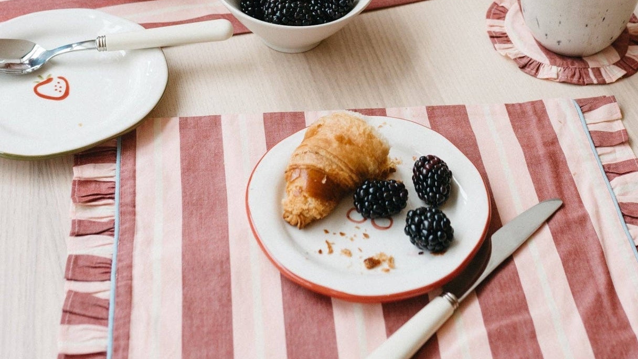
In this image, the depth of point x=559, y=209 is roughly 104 cm.
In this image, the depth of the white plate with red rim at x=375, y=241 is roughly 99 cm.
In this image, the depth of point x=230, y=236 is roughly 99 cm.
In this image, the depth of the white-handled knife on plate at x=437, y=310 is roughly 94 cm.
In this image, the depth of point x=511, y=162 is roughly 107 cm.
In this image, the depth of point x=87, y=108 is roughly 109 cm.
